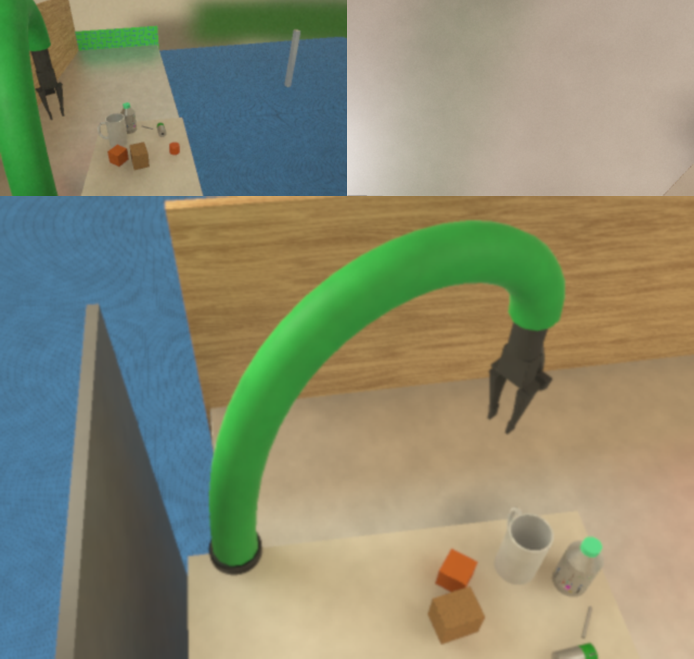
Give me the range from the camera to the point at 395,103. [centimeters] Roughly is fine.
The depth of the point at 395,103 is 22 cm.
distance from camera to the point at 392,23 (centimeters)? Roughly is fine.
From where the picture was taken, the point at 392,23 is about 20 cm away.
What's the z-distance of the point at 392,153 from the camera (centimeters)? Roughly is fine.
In camera coordinates, the point at 392,153 has a depth of 23 cm.
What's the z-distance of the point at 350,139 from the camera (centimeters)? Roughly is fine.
Along the camera's viewing axis, the point at 350,139 is 22 cm out.
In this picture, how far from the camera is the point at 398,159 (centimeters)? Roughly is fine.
The depth at the point at 398,159 is 23 cm.
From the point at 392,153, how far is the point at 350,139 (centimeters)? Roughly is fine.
The real-world distance between the point at 392,153 and the point at 350,139 is approximately 2 cm.
